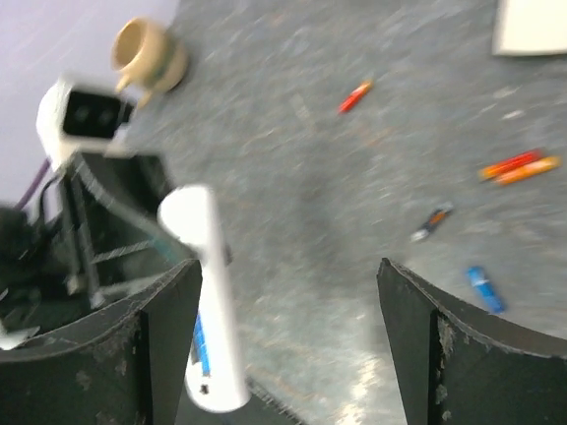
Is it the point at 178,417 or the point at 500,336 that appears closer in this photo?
the point at 500,336

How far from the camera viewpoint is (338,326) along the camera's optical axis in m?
0.387

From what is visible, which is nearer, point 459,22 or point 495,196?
point 495,196

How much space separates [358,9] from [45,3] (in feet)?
1.604

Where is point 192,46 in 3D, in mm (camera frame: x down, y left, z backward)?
(-277, 152, -650)

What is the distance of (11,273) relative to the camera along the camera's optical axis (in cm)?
30.9

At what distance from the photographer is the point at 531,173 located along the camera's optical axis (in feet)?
1.031

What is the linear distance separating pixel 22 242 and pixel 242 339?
0.823 feet

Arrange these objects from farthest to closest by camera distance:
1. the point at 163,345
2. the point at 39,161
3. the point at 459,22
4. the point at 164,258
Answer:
1. the point at 39,161
2. the point at 459,22
3. the point at 164,258
4. the point at 163,345

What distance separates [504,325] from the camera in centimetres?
8.3

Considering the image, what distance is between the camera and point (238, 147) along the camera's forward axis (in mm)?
529

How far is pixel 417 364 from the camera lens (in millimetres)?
103

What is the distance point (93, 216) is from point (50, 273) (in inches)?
4.37

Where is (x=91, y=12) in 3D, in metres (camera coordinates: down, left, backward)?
(-0.337, 0.324, -0.658)

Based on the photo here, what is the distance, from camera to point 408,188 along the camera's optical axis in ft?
1.242

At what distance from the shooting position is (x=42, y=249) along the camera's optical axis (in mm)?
318

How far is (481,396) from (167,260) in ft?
0.646

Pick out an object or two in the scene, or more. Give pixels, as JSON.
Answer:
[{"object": "remote control", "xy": [208, 279]}]
